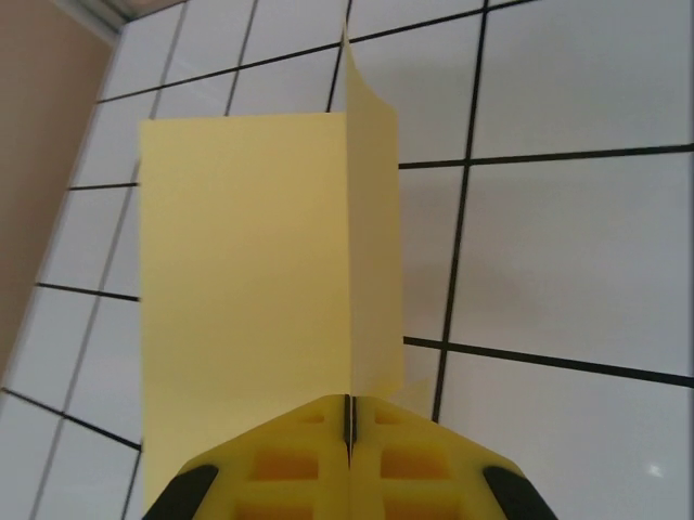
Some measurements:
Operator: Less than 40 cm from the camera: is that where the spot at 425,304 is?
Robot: Yes
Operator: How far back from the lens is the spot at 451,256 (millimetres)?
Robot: The spot at 451,256 sits about 224 mm away.
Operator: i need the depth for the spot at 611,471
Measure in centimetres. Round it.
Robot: Roughly 17 cm from the viewpoint.
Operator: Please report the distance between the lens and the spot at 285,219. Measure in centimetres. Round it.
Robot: About 17 cm from the camera.
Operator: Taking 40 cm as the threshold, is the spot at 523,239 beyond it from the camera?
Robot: No
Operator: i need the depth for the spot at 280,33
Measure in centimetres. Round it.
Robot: The camera is 34 cm from the spot at 280,33.
